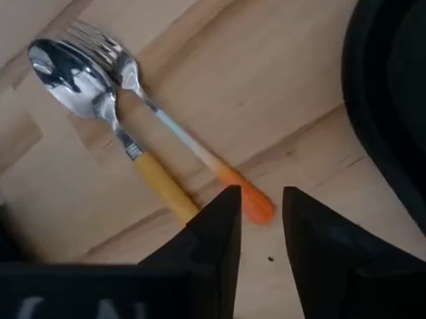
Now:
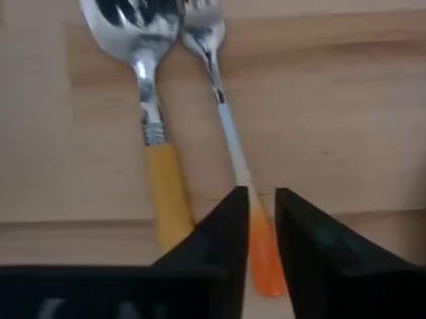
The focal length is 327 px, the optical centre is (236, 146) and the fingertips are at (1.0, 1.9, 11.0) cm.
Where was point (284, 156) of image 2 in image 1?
[217, 121]
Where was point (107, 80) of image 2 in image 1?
[98, 134]
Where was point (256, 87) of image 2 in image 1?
[175, 86]
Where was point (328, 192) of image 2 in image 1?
[261, 130]
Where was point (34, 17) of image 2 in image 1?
[51, 122]
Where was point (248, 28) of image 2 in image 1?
[148, 52]
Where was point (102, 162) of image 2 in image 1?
[122, 183]
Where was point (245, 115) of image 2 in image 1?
[179, 107]
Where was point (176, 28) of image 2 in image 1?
[111, 81]
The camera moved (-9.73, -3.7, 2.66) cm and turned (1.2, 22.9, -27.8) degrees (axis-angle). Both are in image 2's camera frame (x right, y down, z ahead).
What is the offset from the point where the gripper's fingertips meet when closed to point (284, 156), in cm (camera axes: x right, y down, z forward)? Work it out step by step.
In image 1: (217, 121)
Lens distortion: small
With the camera's turn undone = (217, 121) rotated by (-1.2, -22.9, 27.8) degrees = (95, 85)
Parallax in x = 95 - 284 = -189 px
Pixels from centre = 95 - 236 = -141 px
Depth = (focal length * move right - pixels from centre * move ahead) / parallax = (327 * (-9.73) - (-141) * 2.66) / (-189) = (-3181.71 - (-375.06)) / (-189) = -2806.65 / (-189) = 14.8 cm
Right of the camera = (x - centre x) * depth / focal length = (284 - 236) * 14.8 / 327 = 2.2 cm
Down from the camera = (y - centre y) * depth / focal length = (156 - 146) * 14.8 / 327 = 0.5 cm
Offset = (right, down, depth) - fingertips = (2.2, 0.5, 14.8) - (1.0, 1.9, 11.0) = (1.2, -1.4, 3.8) cm
Is that point where the fingertips would close? no
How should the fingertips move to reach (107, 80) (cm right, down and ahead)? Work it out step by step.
In image 1: (98, 134)
Lens distortion: small
With the camera's turn undone = (98, 134) rotated by (-1.2, -22.9, 27.8) degrees = (-62, 19)
Parallax in x = -62 - 107 = -169 px
Pixels from centre = -62 - 236 = -298 px
Depth = (focal length * move right - pixels from centre * move ahead) / parallax = (327 * (-9.73) - (-298) * 2.66) / (-169) = (-3181.71 - (-792.68)) / (-169) = -2389.03 / (-169) = 14.1 cm
Right of the camera = (x - centre x) * depth / focal length = (107 - 236) * 14.1 / 327 = -5.6 cm
Down from the camera = (y - centre y) * depth / focal length = (80 - 146) * 14.1 / 327 = -2.8 cm
Offset = (right, down, depth) - fingertips = (-5.6, -2.8, 14.1) - (1.0, 1.9, 11.0) = (-6.6, -4.7, 3.1) cm
Is that point where the fingertips would close? no
